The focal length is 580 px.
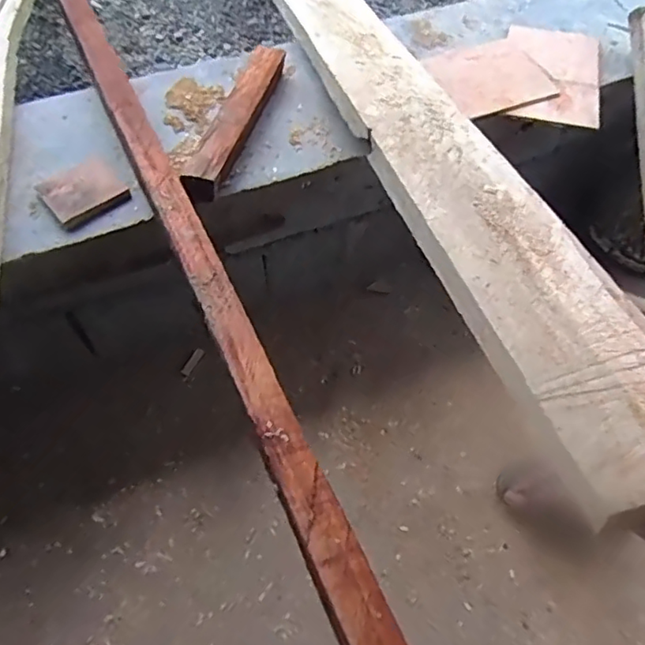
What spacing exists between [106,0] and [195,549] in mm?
1511

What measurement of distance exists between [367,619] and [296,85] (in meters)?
0.908

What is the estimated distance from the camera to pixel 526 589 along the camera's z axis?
42.15 inches

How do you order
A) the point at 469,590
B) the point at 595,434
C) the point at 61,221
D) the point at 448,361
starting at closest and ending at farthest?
1. the point at 595,434
2. the point at 61,221
3. the point at 469,590
4. the point at 448,361

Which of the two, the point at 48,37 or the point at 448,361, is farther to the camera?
the point at 48,37

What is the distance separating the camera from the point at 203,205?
0.907m

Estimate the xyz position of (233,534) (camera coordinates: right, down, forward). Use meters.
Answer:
(-0.171, 0.408, 1.109)

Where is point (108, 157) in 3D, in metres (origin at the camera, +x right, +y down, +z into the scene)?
(-0.364, -0.281, 0.981)

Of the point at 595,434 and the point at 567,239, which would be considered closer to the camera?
the point at 595,434

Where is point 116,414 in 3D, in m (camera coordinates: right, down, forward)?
(-0.432, 0.192, 1.210)

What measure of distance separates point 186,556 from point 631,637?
816 mm

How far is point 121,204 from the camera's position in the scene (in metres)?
0.909

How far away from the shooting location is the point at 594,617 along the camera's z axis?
1.046 metres

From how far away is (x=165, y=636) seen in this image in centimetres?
101.9

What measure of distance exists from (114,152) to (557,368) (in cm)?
79.7

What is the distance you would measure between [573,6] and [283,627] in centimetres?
139.7

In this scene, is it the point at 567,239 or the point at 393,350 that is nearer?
the point at 567,239

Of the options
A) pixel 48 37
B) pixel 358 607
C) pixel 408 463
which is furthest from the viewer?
pixel 48 37

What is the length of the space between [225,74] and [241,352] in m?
0.642

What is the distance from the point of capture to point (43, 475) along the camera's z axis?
1.149m

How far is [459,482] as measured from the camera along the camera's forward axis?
1.180 meters

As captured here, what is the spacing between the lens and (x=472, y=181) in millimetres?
748

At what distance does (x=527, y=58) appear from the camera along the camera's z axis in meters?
1.132
